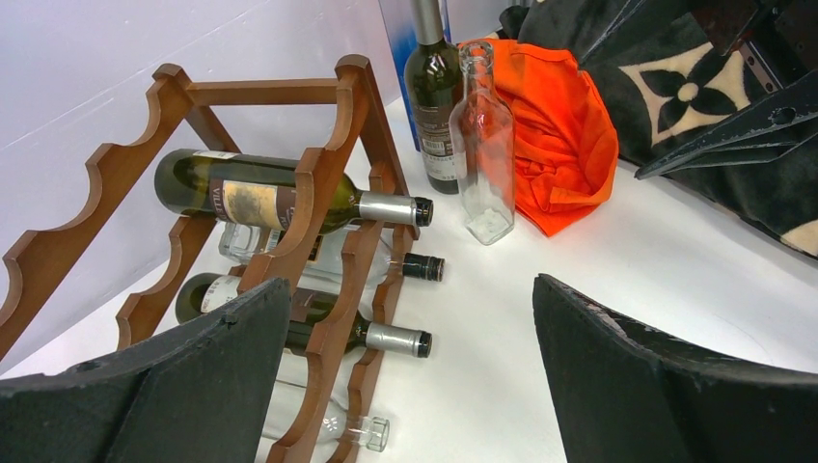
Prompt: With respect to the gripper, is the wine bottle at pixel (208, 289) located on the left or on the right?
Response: Left

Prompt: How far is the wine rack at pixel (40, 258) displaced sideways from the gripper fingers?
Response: 28.5cm to the left

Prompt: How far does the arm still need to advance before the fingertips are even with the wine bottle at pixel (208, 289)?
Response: 16.7cm

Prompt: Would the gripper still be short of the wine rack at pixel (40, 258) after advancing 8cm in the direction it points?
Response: Yes

